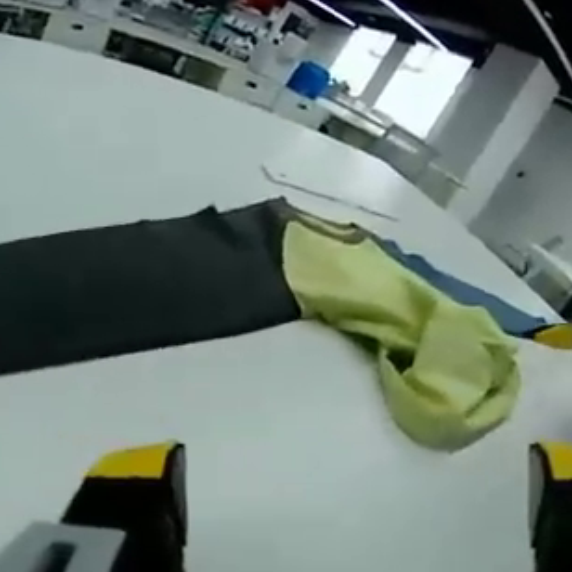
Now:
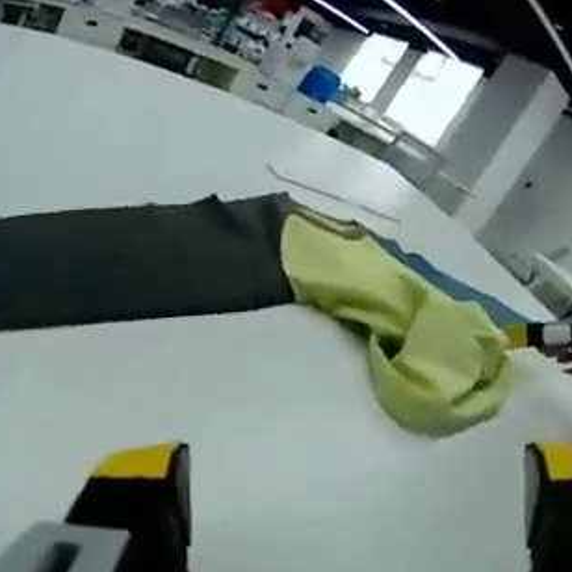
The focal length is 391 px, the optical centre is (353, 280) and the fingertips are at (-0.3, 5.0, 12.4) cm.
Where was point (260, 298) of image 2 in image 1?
[266, 316]
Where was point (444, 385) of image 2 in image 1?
[456, 397]
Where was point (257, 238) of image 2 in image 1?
[256, 248]
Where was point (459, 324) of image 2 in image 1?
[467, 331]
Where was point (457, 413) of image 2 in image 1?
[469, 424]
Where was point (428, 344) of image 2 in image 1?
[438, 356]
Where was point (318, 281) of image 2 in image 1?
[324, 294]
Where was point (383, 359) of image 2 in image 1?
[393, 373]
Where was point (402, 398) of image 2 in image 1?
[413, 412]
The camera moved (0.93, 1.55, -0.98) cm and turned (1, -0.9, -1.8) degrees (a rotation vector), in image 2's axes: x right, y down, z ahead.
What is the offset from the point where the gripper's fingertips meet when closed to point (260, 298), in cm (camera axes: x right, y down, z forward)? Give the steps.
In image 1: (266, 316)
Lens distortion: small
With the camera's turn undone = (266, 316) rotated by (-1, 0.9, 1.8) degrees = (271, 320)
Disparity in y = 320 - 298 = 22 px
Pixels from centre = 320 - 280 = 40 px
Depth = (focal length × move down - pixels from centre × move ahead) / disparity = (391 × 1.55 - 40 × (-0.98)) / 22 = (606.05 - (-39.2)) / 22 = 645.25 / 22 = 29.3 cm
Right of the camera = (x - centre x) × depth / focal length = (260 - 353) × 29.3 / 391 = -7.0 cm
Down from the camera = (y - centre y) × depth / focal length = (298 - 280) × 29.3 / 391 = 1.3 cm
From the fingertips = (right, down, depth) - fingertips = (-7.0, 1.3, 29.3) - (-0.3, 5.0, 12.4) = (-6.7, -3.7, 16.9) cm
Is that point where the fingertips would close? no
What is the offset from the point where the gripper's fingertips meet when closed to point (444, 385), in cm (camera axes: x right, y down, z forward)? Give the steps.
In image 1: (456, 397)
Lens distortion: too large to triangulate
Depth ≈ 28.9 cm
Right of the camera ≈ 7.0 cm
Down from the camera ≈ 8.1 cm
From the fingertips = (right, down, depth) - fingertips = (7.0, 8.1, 28.9) - (-0.3, 5.0, 12.4) = (7.3, 3.1, 16.5) cm
Is that point where the fingertips would close? no
